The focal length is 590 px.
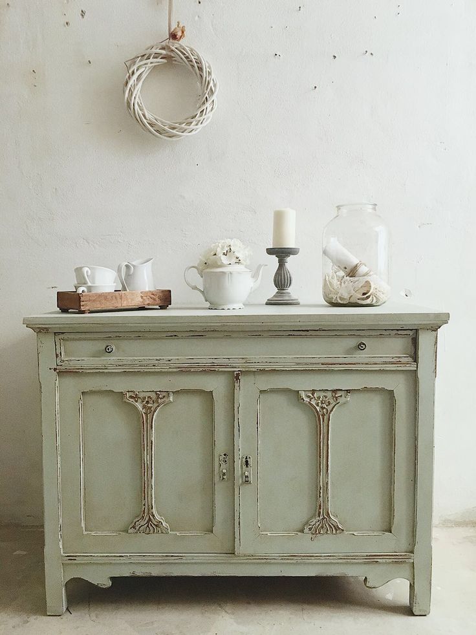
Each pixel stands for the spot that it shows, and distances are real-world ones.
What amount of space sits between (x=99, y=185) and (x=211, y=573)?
1.57 meters

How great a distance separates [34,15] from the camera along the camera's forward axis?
241 cm

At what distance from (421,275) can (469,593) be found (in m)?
1.23

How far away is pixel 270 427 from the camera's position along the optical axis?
6.29 feet

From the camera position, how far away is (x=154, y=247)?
2492 millimetres

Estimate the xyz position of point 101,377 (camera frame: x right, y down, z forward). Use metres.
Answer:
(-0.44, 0.19, 1.92)

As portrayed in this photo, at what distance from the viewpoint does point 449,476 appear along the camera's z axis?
258 centimetres

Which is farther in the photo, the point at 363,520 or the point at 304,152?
the point at 304,152

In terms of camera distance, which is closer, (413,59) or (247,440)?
(247,440)

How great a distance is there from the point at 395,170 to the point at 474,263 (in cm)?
52

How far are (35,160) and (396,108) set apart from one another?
4.98 feet

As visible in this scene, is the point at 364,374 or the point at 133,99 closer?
the point at 364,374

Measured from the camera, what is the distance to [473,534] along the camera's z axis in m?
2.52

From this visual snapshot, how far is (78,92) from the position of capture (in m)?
2.45

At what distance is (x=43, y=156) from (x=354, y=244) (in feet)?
4.39

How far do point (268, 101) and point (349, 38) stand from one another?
0.42m

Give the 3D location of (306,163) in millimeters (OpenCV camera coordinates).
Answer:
(288, -645, 2469)

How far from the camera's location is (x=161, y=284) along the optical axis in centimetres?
250

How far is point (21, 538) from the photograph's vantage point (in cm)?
252

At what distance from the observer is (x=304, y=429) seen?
1.92 m

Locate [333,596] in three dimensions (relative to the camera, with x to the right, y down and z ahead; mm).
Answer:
(334, 978, 2066)
